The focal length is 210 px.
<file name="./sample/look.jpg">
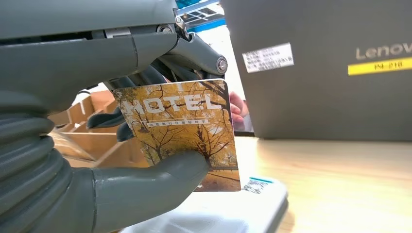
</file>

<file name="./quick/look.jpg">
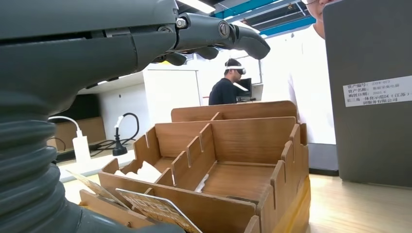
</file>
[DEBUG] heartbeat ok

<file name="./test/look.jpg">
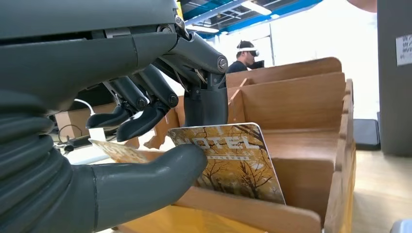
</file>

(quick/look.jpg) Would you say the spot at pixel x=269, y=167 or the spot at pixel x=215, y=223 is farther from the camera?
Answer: the spot at pixel x=269, y=167
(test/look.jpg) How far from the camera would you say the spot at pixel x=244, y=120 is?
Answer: 21.5 cm
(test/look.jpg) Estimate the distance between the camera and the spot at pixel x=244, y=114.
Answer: 21.3 cm
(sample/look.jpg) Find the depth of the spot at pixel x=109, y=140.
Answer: 17.5 cm
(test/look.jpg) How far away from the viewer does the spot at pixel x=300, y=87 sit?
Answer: 17.7 cm
